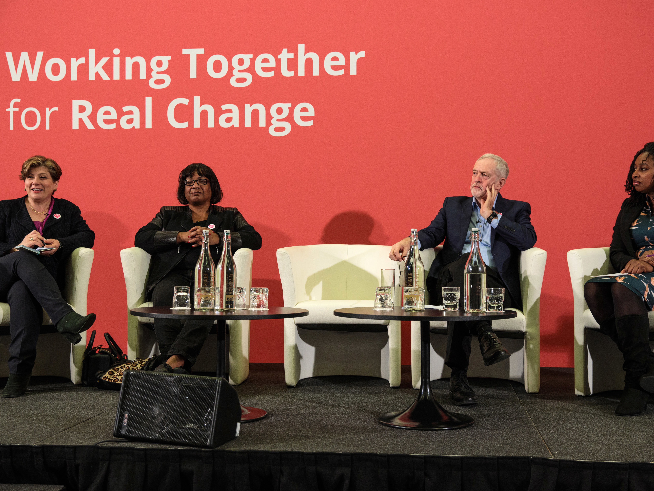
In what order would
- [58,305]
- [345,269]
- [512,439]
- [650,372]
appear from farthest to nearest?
1. [345,269]
2. [58,305]
3. [650,372]
4. [512,439]

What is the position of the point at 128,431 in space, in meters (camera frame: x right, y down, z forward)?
(-0.66, 0.62, 2.14)

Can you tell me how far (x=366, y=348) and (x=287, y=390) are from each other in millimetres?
501

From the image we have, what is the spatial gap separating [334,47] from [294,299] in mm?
1723

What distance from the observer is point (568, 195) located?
387 centimetres

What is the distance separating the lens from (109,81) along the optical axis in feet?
14.0

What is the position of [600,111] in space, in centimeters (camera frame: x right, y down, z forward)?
(165, -81, 384)

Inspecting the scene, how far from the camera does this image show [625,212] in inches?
125

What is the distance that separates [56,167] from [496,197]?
238 cm

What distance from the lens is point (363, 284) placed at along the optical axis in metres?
3.69

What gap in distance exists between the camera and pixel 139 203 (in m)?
4.25

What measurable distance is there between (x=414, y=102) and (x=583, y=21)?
43.9 inches

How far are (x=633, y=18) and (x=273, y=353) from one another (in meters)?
3.02

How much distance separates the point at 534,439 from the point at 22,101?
3.87m

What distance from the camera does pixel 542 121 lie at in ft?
12.8

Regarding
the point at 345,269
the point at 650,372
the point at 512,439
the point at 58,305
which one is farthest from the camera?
the point at 345,269

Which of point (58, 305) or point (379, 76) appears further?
point (379, 76)

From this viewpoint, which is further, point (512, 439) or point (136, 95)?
point (136, 95)

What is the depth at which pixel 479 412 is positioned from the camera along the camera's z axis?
2.62m

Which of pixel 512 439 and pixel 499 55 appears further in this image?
pixel 499 55

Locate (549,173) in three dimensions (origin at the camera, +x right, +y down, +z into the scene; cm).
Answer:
(135, -44, 388)

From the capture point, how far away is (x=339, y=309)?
2.54m

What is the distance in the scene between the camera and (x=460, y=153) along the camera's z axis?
398 cm
